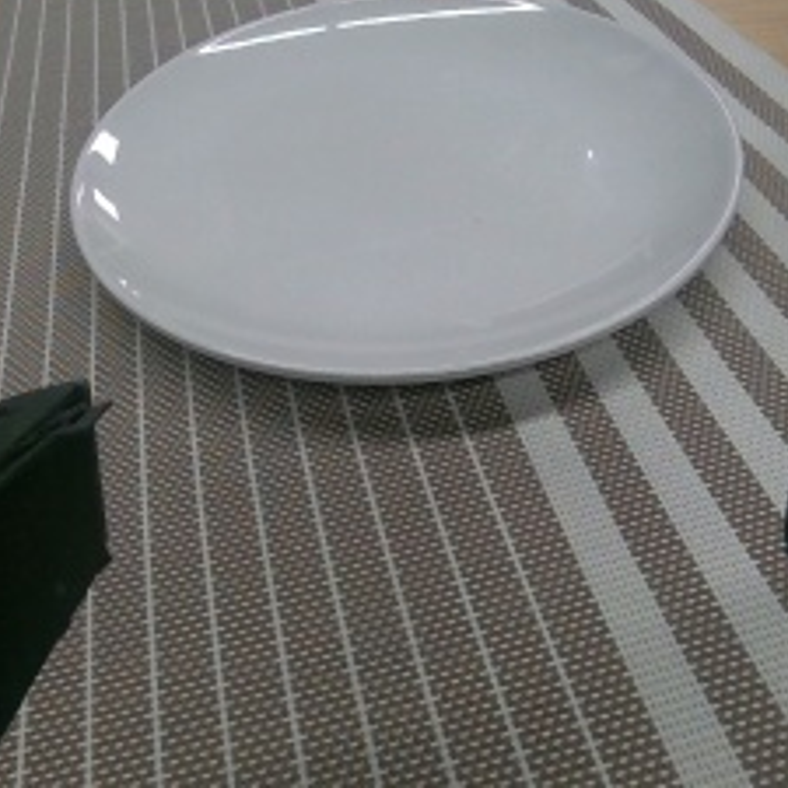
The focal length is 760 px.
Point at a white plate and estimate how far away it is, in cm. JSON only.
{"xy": [408, 173], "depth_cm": 24.4}
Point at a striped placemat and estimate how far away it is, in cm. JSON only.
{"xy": [408, 614], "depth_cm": 15.3}
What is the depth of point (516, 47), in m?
0.282
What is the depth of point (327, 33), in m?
0.294
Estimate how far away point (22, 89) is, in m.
0.316
